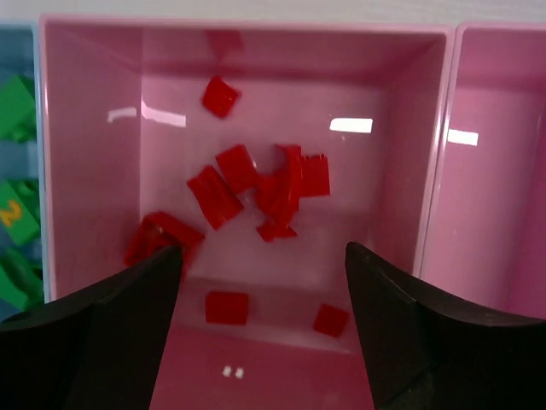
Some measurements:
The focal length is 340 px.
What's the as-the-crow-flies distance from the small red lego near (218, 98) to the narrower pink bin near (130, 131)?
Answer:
Roughly 0.053 m
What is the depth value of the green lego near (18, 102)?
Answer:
Roughly 0.170 m
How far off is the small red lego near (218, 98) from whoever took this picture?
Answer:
Roughly 0.186 m
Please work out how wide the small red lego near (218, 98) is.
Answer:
Roughly 0.017 m
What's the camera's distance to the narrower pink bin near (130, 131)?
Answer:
Roughly 0.187 m
